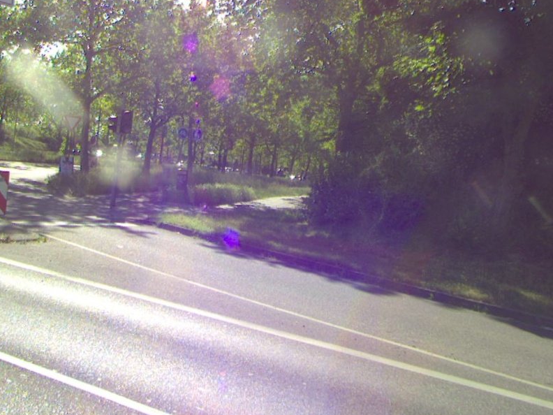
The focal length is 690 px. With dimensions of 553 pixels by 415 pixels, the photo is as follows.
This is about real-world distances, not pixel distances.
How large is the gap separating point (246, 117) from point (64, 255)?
65.6 feet

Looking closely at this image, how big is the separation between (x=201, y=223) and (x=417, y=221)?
207 inches

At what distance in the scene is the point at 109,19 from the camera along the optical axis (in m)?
35.4

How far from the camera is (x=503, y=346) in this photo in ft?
28.0

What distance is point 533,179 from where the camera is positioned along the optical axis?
16032 mm

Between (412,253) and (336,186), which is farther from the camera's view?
(336,186)

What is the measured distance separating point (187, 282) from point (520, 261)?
716 cm

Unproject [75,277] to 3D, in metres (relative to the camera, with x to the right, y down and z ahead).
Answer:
(-2.63, 0.87, 8.77)

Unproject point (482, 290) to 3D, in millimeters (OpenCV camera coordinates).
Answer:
(3364, 1301, 11965)

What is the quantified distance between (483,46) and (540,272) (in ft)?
13.5

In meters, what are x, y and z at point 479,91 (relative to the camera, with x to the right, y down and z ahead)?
(3.71, -2.07, 13.18)

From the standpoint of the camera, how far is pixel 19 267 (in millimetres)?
8884

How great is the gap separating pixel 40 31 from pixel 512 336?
2795 cm

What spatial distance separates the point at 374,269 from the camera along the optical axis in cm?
1298

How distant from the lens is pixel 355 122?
33.6 metres

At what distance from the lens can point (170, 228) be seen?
1711cm

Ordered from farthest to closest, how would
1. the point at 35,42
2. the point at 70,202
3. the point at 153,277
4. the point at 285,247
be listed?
the point at 35,42, the point at 70,202, the point at 285,247, the point at 153,277

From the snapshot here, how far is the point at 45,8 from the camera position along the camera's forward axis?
34683 mm

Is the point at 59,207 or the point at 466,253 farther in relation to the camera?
the point at 59,207

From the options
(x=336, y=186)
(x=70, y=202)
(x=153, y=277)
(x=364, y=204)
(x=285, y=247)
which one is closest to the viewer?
(x=153, y=277)

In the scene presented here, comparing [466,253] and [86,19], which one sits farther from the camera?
[86,19]

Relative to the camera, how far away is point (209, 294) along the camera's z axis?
357 inches

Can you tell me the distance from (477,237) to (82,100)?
2524cm
